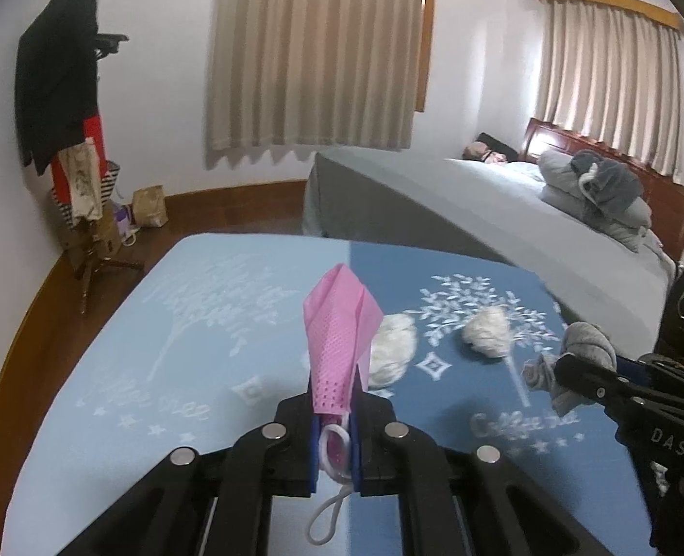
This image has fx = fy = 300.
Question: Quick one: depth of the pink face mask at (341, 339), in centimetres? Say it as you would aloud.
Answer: Ten centimetres.

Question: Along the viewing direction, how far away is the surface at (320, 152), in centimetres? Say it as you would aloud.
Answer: One hundred fifty-six centimetres.

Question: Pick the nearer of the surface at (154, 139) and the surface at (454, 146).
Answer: The surface at (154, 139).

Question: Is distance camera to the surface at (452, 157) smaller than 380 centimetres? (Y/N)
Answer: Y.

